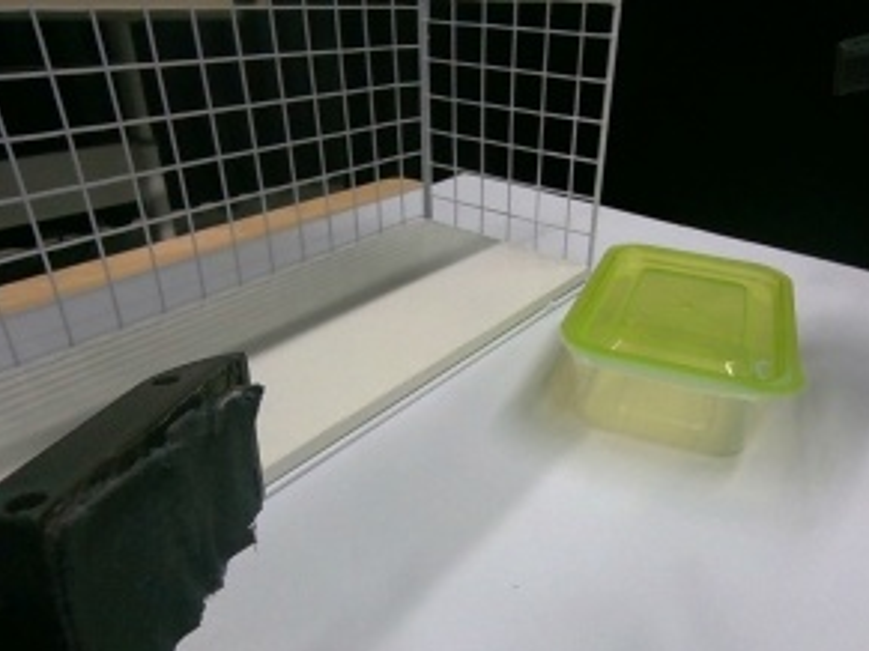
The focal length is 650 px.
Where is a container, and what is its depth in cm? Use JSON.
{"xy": [685, 321], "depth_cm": 34.1}
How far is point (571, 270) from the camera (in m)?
0.465
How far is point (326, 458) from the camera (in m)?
0.296
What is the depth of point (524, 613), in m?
0.231
